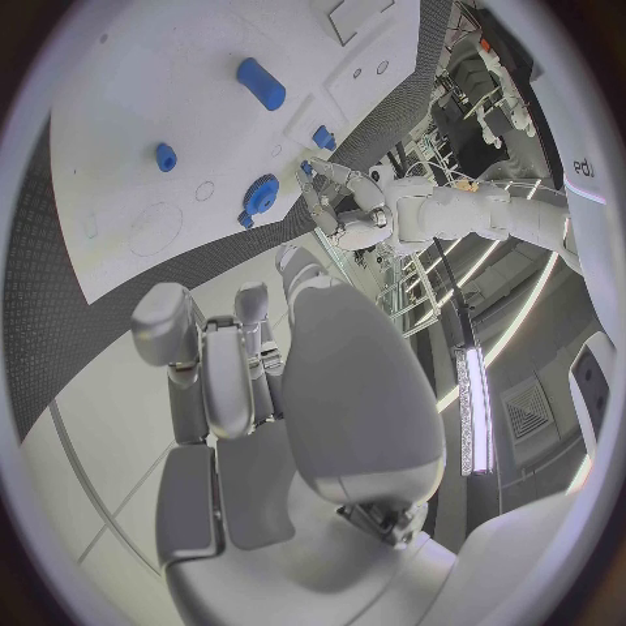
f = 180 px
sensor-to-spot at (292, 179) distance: 11.2 in.
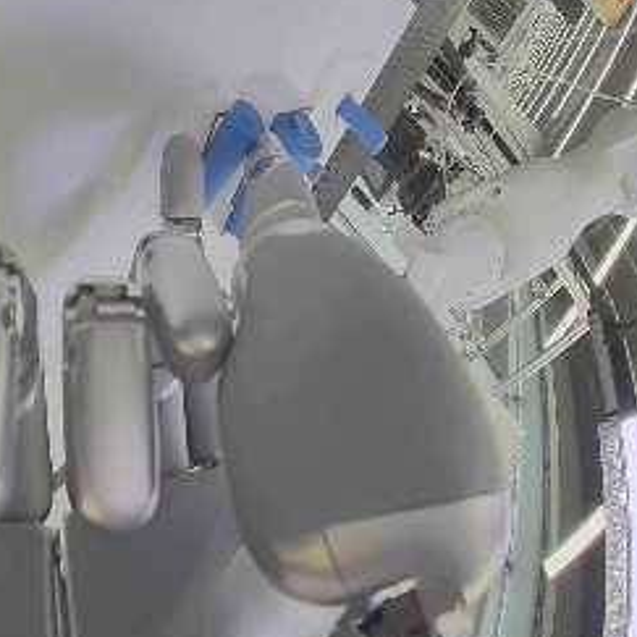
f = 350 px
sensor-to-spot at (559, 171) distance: 15.2 in.
